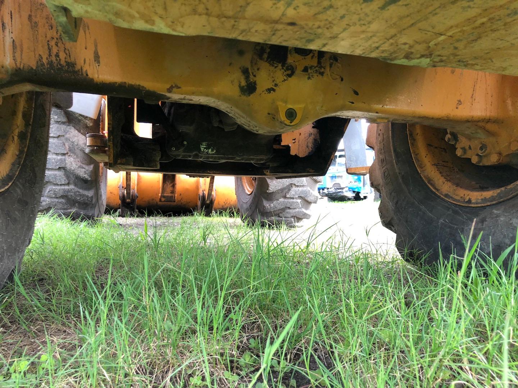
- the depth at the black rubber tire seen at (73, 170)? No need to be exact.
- The black rubber tire seen at (73, 170) sits about 280cm away.
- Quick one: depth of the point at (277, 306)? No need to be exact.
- Around 150cm.
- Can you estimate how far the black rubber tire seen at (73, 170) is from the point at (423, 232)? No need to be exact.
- I get 223cm.
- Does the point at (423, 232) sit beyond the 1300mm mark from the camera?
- Yes
